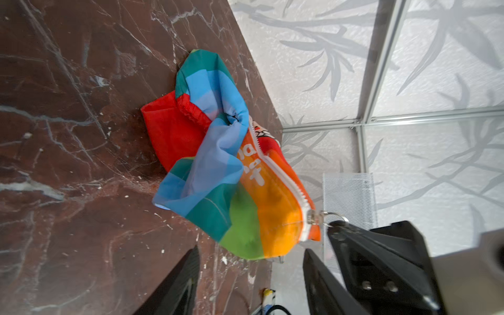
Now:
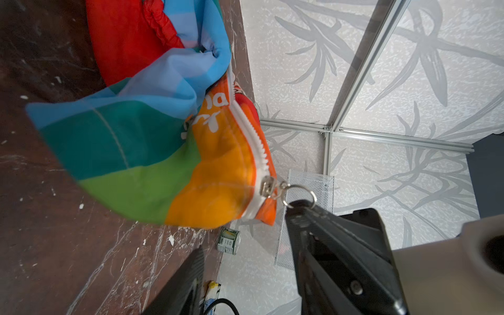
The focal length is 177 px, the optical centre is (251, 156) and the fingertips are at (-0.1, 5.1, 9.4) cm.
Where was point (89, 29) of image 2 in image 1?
[150, 138]
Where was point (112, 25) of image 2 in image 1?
[161, 130]
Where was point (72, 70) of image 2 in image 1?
[145, 167]
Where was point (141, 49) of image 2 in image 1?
[180, 133]
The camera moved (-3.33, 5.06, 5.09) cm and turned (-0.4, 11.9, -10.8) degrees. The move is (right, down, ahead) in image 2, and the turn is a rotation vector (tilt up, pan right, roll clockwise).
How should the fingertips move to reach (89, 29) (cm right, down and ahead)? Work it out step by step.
In image 1: (150, 138)
Lens distortion: small, but non-square pixels can throw off triangulation
Depth by eye ≈ 15.3 cm
Right of the camera ≈ -14.0 cm
Down from the camera ≈ -10.3 cm
Offset = (right, down, depth) − fingertips = (-14.0, -10.3, 15.3) − (-0.1, 5.1, 9.4) = (-13.9, -15.4, 5.9) cm
Would the fingertips close on that exact spot? no
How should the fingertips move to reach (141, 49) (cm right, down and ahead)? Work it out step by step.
In image 1: (180, 133)
Lens distortion: small, but non-square pixels can throw off triangulation
Depth by eye ≈ 19.8 cm
Right of the camera ≈ -12.3 cm
Down from the camera ≈ -11.2 cm
Offset = (right, down, depth) − fingertips = (-12.3, -11.2, 19.8) − (-0.1, 5.1, 9.4) = (-12.2, -16.3, 10.4) cm
Would the fingertips close on that exact spot? no
